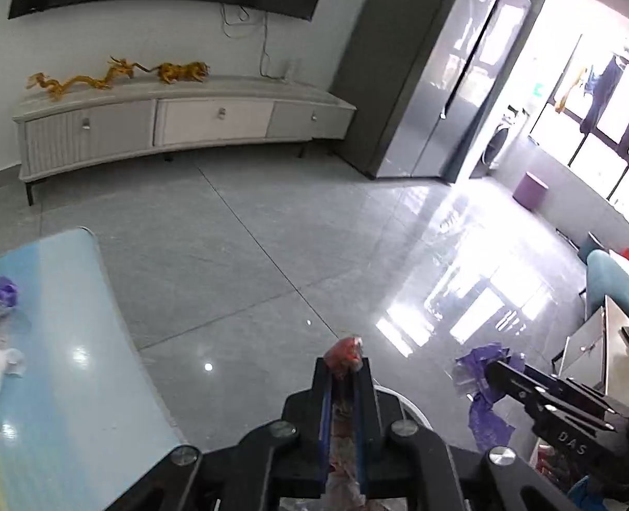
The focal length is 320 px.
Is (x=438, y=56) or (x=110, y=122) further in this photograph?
(x=438, y=56)

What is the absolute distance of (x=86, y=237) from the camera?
34.8 centimetres

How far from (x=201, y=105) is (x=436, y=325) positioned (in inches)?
54.13

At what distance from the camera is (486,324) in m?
1.217

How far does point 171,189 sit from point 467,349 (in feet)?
4.598

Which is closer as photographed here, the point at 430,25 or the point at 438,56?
the point at 430,25

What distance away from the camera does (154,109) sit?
3.743 feet

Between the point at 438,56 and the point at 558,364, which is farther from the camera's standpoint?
the point at 438,56

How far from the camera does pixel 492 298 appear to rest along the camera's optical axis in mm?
1390

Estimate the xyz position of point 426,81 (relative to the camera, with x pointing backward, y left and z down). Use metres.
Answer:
(-1.536, -0.604, -1.006)

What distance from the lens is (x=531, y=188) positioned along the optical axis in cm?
292.3

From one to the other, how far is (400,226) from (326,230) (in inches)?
18.06

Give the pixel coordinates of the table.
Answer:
[62,401]

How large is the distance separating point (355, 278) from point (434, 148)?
1.415m

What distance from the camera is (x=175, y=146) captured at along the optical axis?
52.69 inches

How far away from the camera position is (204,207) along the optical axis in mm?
1262

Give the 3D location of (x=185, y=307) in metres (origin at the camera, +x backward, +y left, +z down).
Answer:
(-0.873, 0.380, 0.145)

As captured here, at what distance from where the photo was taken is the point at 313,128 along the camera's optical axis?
70.20 inches
